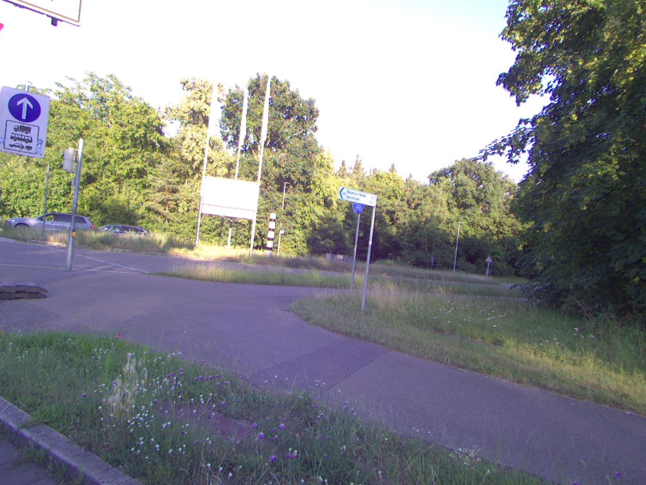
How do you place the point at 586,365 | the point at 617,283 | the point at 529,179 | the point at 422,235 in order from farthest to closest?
the point at 422,235
the point at 617,283
the point at 529,179
the point at 586,365

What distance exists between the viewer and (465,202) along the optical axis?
73.3m

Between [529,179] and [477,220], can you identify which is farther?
[477,220]

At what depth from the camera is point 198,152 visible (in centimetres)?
4318

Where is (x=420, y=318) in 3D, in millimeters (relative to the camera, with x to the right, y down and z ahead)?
(2050, 1546, 8463)

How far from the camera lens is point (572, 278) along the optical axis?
36.3 feet

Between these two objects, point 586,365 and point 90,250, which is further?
point 90,250

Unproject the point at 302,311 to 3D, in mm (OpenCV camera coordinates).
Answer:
(-422, 1346, 8047)

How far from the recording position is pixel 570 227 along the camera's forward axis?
10170 millimetres

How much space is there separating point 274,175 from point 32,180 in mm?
24090

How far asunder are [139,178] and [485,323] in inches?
1908

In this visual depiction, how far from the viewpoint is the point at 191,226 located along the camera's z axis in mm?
43208

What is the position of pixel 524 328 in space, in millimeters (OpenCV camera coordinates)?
(4534, 1872, 9193)

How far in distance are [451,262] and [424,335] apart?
65603 millimetres

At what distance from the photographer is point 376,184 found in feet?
246

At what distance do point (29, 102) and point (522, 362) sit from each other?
822 cm

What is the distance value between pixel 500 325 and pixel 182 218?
41066 millimetres

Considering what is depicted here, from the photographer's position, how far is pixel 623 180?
856 centimetres

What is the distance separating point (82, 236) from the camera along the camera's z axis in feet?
60.0

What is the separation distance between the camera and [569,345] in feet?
25.1

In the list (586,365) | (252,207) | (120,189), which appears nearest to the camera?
(586,365)

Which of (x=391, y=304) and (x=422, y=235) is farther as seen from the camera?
(x=422, y=235)

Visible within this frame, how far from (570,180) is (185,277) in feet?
34.1
